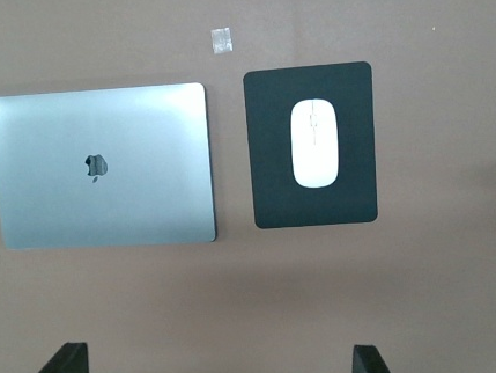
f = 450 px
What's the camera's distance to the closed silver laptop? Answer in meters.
roughly 0.600 meters

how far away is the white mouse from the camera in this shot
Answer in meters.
roughly 0.582 meters

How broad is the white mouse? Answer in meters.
roughly 0.060 meters

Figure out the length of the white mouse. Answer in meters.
roughly 0.112 meters

